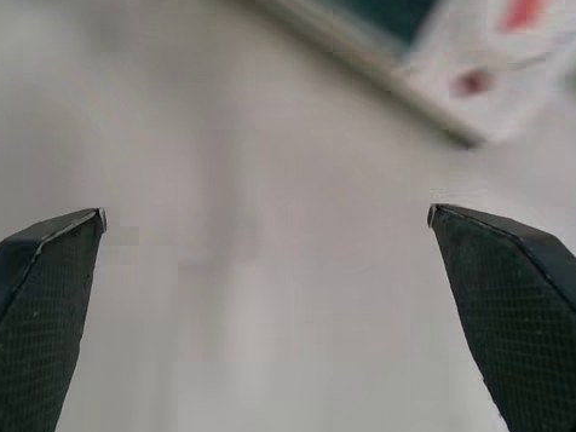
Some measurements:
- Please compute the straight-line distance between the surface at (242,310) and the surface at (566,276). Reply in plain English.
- Straight-line distance, the surface at (242,310) to the surface at (566,276): 12.6 cm.
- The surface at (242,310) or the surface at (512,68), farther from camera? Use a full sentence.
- Given the surface at (242,310) and the surface at (512,68), the farther one from the lens is the surface at (512,68).
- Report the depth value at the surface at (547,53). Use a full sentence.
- Relative to the camera, the surface at (547,53) sits at a depth of 23.3 cm.
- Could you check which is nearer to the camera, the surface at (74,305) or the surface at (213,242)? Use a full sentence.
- Comparing how far the surface at (74,305) and the surface at (213,242) are from the camera, the nearer is the surface at (74,305).
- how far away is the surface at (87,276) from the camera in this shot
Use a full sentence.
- The camera sees the surface at (87,276) at a depth of 9.2 cm.
